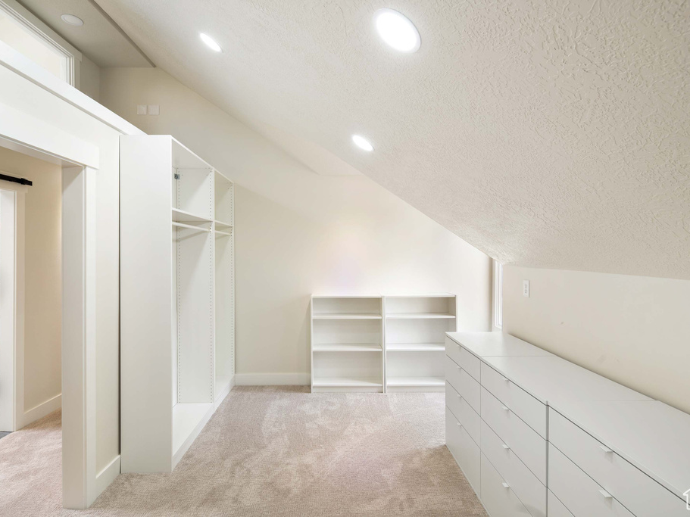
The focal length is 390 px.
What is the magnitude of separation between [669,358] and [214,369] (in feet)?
9.61

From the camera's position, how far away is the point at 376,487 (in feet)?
7.28

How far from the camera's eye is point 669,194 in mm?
988

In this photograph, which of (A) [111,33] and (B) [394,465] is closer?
(B) [394,465]

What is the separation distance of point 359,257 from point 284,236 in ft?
2.65

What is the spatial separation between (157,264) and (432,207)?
5.64 ft

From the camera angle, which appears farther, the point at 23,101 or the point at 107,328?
the point at 107,328

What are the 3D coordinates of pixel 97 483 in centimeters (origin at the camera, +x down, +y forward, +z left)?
(123, 206, 135)

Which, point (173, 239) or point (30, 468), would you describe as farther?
point (173, 239)

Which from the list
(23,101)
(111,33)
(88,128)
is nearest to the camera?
(23,101)

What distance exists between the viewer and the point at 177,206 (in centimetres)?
321

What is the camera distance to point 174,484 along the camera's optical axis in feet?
7.24

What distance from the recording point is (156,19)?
231cm

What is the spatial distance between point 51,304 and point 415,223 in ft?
11.2

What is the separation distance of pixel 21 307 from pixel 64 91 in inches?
77.9

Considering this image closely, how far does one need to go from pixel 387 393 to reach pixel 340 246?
5.01 feet

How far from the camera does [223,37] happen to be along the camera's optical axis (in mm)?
1965

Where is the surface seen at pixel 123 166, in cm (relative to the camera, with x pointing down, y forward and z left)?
(-56, 230, 135)

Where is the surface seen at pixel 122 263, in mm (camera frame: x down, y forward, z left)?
(33, 2296, 1349)

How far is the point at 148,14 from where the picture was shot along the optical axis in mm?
2296

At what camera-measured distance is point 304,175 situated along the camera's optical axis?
4001 mm

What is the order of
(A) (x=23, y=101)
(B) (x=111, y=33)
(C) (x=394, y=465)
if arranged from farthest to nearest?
(B) (x=111, y=33)
(C) (x=394, y=465)
(A) (x=23, y=101)

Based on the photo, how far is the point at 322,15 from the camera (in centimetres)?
126
